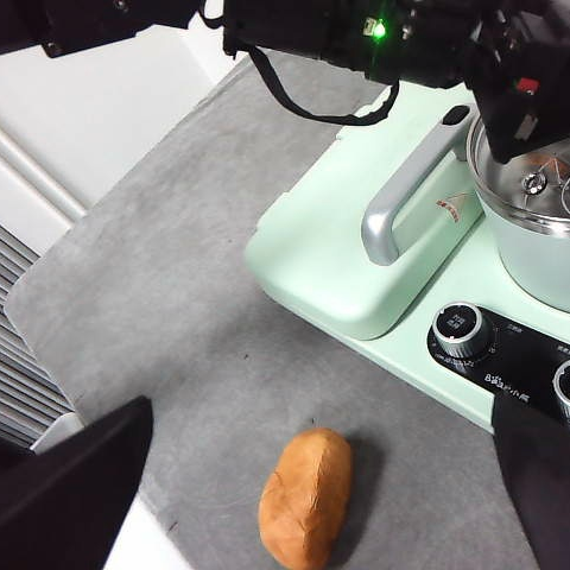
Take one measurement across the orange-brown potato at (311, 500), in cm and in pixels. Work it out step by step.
Physical size: about 6.0 cm
Edges: (266, 483), (346, 513)
Apparent size = sqrt((346 - 266)^2 + (513 - 483)^2) = 85 px
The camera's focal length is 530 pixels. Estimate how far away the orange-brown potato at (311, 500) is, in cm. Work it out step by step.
Depth = focal length * physical size / apparent size = 530 * 6.0 / 85 = 37.4 cm
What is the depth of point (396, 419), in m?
0.415
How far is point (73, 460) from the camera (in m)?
0.091
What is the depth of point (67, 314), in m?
0.713
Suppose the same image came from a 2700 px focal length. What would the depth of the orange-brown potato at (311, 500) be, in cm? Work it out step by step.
Depth = focal length * physical size / apparent size = 2700 * 6.0 / 85 = 190.6 cm
